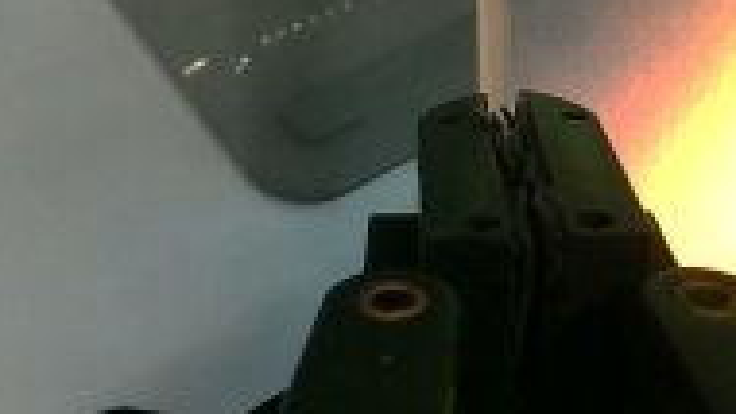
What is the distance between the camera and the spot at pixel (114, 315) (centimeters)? Somewhere near 21.6cm.
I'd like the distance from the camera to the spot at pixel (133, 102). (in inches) That's 10.0in.
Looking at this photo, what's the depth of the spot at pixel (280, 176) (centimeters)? Around 23.0cm.
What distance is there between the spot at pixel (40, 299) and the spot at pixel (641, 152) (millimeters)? Looks like 164mm.
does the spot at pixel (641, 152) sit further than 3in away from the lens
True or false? true
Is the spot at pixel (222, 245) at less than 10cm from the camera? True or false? false
